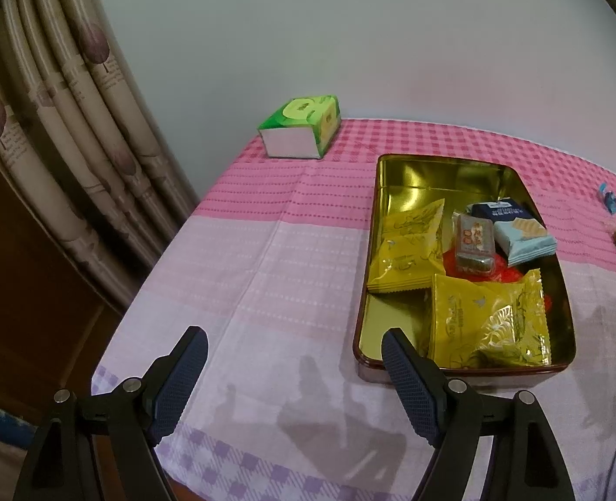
Looking at the gold rectangular metal tin at pixel 398,319 and the tissue box at pixel 301,126, the one further back is the tissue box.
Seen from the camera, the tablecloth at pixel 275,267 lies at a depth of 27.4 cm.
In this image, the depth of the surface at 484,384 is roughly 14.4 cm.
